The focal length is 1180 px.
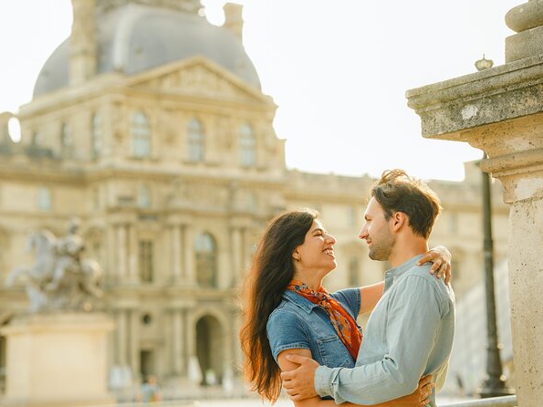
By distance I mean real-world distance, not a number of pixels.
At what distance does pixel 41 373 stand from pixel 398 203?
24372 mm

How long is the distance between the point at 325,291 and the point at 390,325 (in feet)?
2.25

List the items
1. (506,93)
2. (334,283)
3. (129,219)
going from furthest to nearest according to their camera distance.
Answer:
1. (334,283)
2. (129,219)
3. (506,93)

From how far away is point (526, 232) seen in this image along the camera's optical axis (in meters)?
3.92

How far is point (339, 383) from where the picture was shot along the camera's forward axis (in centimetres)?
370

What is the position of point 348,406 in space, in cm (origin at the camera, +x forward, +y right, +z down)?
(374, 24, 65)

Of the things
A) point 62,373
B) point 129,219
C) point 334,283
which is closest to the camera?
point 62,373

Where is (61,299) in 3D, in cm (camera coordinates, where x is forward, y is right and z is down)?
(2847, -509, 234)

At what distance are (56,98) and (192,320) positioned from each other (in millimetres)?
15786

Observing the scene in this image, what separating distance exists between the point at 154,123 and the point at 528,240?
61.3 meters

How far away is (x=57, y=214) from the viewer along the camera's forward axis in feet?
207

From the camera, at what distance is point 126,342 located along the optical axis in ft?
198

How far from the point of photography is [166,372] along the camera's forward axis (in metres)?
61.5

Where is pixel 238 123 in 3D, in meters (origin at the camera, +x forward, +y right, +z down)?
(67.93, -1.90, -4.62)

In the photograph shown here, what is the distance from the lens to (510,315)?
391 cm

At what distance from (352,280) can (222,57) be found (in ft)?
53.6

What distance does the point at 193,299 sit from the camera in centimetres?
6279

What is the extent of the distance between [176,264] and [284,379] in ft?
195

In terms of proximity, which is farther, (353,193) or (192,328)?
(353,193)

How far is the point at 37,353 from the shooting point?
1093 inches

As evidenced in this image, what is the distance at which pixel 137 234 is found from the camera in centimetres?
6258

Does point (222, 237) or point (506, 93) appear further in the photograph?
point (222, 237)
